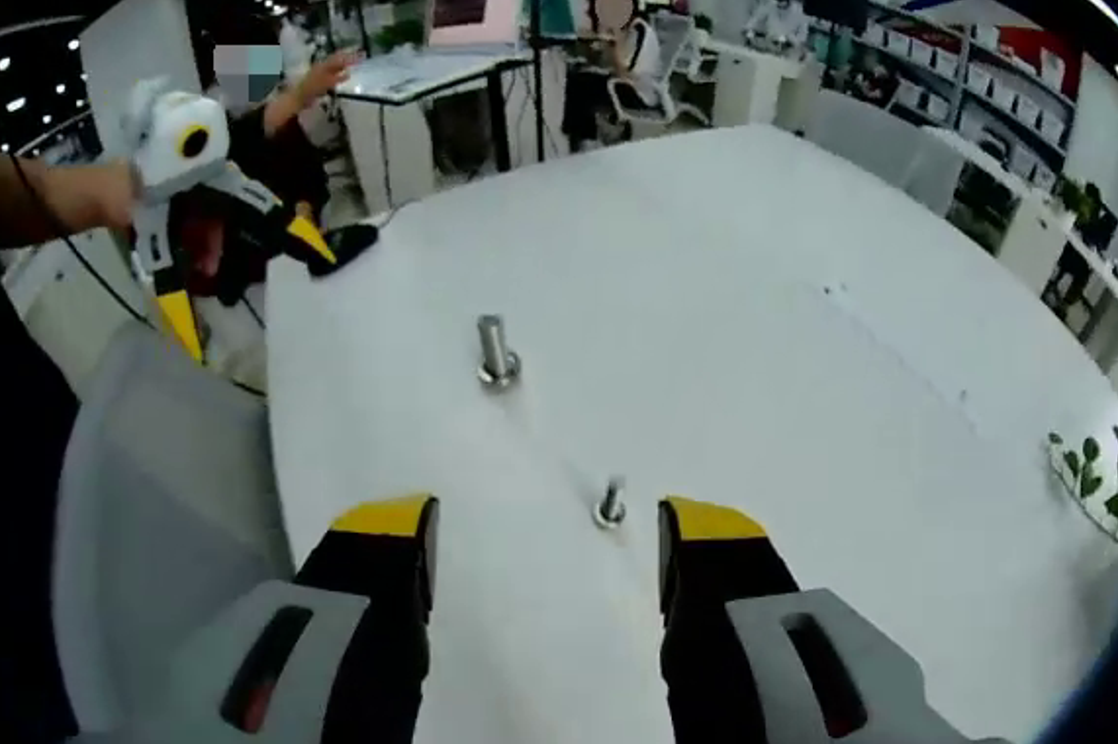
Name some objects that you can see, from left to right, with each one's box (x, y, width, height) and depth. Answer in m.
1. silver metal bolt: [478, 315, 43, 75], 0.323 m
2. silver metal bolt: [593, 476, 34, 53], 0.241 m
3. white office chair: [607, 14, 86, 115], 2.247 m
4. white office chair: [674, 29, 45, 96], 2.498 m

